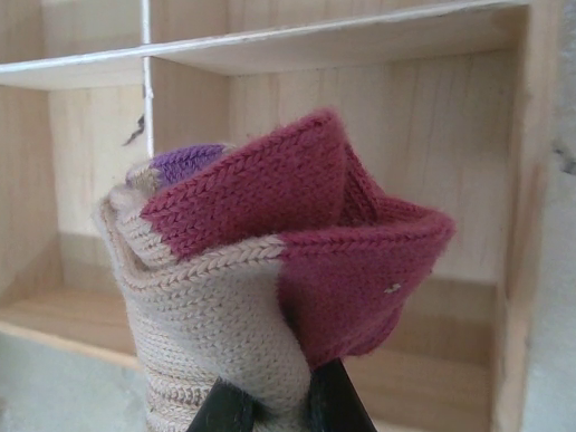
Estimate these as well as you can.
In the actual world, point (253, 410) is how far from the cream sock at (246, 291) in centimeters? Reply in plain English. The real-world distance between point (253, 410) and the cream sock at (246, 291) is approximately 2 cm.
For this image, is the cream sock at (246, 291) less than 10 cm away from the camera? Yep
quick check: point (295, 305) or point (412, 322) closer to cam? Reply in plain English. Between point (295, 305) and point (412, 322), the one closer to the camera is point (295, 305).
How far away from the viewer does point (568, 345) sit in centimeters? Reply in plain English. The z-distance from the camera to point (568, 345) is 15 cm.
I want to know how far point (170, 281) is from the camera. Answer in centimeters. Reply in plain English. Looking through the camera, point (170, 281) is about 7 cm away.
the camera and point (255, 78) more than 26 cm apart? Nope
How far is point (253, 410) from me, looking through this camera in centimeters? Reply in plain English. From the viewpoint of this photo, point (253, 410) is 8 cm away.
